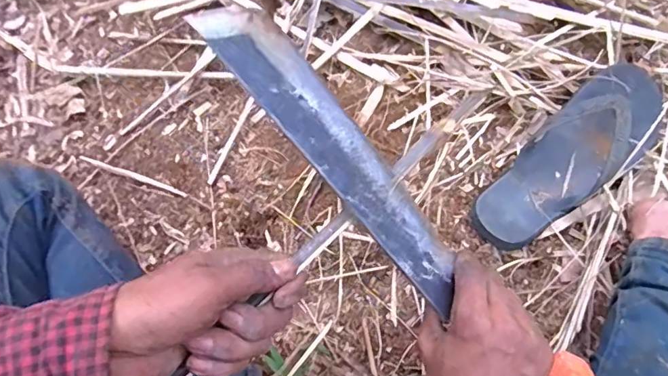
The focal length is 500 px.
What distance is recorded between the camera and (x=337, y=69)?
679 millimetres

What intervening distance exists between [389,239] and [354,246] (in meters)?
0.247

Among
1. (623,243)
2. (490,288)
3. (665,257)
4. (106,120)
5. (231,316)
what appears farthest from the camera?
(106,120)

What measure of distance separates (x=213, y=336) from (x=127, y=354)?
4.3 cm

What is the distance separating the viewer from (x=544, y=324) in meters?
0.525

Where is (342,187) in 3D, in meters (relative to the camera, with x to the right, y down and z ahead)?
(0.007, 0.000, 0.313)

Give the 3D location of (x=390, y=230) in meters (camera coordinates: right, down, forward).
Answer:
(0.038, 0.028, 0.323)

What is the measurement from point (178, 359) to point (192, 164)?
0.395 meters

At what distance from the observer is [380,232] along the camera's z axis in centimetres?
32.0

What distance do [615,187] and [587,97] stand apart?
112 mm

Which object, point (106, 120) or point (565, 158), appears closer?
point (565, 158)

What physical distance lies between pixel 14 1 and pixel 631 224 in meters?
0.903

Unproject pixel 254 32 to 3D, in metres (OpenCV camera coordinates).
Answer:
(-0.046, -0.092, 0.311)

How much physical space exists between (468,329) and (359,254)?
0.269 metres

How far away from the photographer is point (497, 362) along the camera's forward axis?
29.7cm

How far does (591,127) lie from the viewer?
0.579 meters

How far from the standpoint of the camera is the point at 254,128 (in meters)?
0.666

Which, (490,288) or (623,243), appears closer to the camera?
(490,288)

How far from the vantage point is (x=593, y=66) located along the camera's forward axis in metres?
0.591

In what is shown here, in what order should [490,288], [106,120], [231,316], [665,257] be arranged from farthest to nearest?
[106,120]
[665,257]
[490,288]
[231,316]

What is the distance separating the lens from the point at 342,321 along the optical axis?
0.540m

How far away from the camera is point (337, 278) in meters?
0.556

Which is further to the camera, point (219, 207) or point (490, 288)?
point (219, 207)
